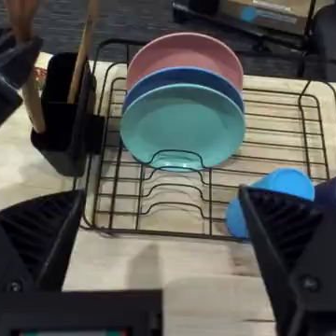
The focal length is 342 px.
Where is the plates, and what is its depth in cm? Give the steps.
Position in the image: (181, 97)
Opposite edges: (120, 127), (244, 127)
Span in pixels = 244 - 120 = 124 px
Real span: about 17.3 cm
Depth = focal length * real span / span in pixels = 342 * 17.3 / 124 = 47.7 cm
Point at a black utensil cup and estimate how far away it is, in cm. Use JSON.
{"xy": [64, 126], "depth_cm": 50.5}
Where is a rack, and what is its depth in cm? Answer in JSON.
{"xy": [321, 122], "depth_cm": 59.2}
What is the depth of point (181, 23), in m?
1.814
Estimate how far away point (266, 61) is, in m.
1.732
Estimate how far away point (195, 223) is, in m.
0.520
